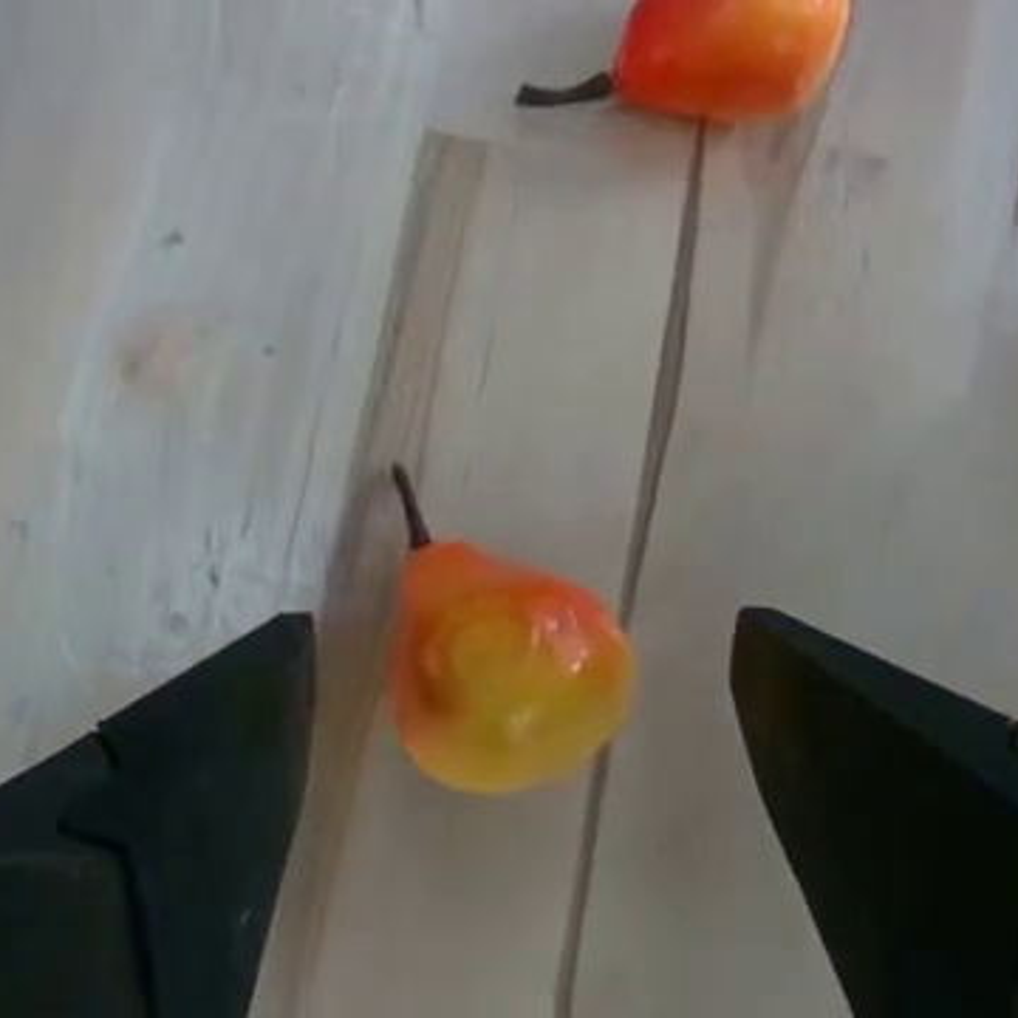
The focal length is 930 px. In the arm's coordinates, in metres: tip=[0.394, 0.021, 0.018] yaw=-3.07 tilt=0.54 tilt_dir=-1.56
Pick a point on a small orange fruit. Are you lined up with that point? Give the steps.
Small orange fruit: at (507, 671)
Where the gripper would land: (546, 661)
Offset right in the image ≈ -0.005 m
Offset up in the image ≈ -0.002 m
Image right, in the arm's axes = (cos(yaw), sin(yaw)) = (cos(-3.07), sin(-3.07)) = (-0.997, -0.072)
Image up, in the arm's axes = (-sin(yaw), cos(yaw)) = (0.072, -0.997)
Move = offset right × image right + offset up × image up = -0.005 × (-0.997, -0.072) + (-0.002) × (0.072, -0.997) = (0.005, 0.002) m
Goal = tip + move = (0.394, 0.021) + (0.005, 0.002) = (0.399, 0.023) m
Distance to move = √(0.005² + 0.002²) = 0.005 m
Lined up (within 0.02 m)? 0.005 < 0.02, so yes
